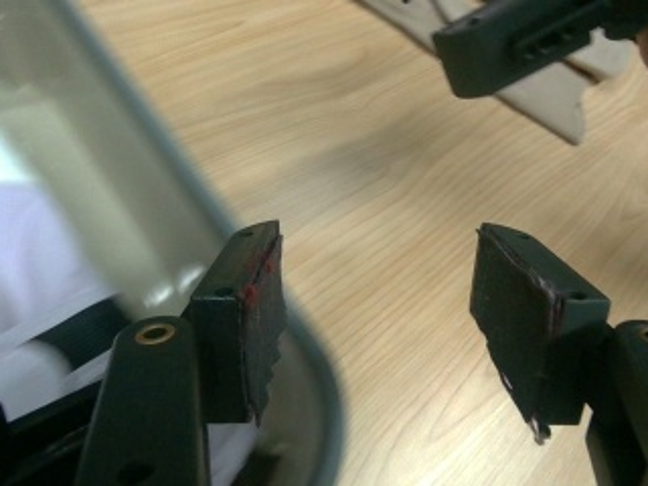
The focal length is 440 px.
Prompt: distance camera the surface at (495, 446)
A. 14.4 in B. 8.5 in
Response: B

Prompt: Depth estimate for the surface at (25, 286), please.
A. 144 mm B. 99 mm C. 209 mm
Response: A

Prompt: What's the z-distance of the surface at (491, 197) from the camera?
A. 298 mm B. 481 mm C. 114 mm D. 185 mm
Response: A

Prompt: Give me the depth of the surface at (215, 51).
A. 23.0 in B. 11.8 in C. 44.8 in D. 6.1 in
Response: B

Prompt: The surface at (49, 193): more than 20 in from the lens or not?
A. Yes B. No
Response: B

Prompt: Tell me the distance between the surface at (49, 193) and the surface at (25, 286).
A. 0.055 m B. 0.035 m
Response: A

